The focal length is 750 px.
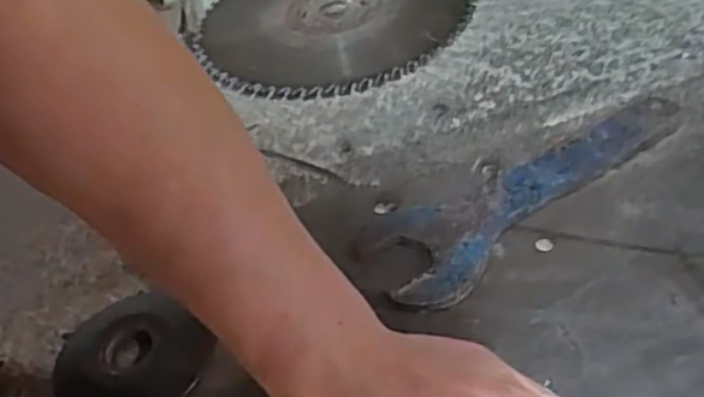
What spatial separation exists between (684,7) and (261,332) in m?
0.655

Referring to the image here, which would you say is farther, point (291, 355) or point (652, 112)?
point (652, 112)

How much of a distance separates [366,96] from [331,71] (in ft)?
0.194

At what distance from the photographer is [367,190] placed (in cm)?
58.3

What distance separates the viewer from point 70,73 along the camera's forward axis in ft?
0.862

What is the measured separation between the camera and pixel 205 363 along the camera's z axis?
47.6 centimetres

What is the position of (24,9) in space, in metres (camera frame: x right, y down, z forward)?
(-0.112, -0.065, 0.256)

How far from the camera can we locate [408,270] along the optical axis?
19.98 inches

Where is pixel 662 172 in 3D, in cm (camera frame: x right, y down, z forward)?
(23.6, -2.0, 57.3)

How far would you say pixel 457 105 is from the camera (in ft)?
2.168

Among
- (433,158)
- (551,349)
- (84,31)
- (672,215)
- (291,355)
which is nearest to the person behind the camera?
(84,31)

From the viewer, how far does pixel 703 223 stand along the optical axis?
530mm

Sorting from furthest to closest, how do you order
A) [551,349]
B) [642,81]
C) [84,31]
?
1. [642,81]
2. [551,349]
3. [84,31]

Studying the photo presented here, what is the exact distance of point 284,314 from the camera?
292mm

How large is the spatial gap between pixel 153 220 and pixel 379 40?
50.9 centimetres

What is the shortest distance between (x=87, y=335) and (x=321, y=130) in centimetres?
25.7

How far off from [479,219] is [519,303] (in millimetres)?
72

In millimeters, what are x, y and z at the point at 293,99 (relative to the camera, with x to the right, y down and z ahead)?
(-54, -91, 687)

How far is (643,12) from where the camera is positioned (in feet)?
2.520

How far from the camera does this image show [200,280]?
28.7 centimetres

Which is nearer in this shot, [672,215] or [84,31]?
[84,31]

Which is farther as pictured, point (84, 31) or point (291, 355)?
point (291, 355)

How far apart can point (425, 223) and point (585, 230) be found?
0.369 feet
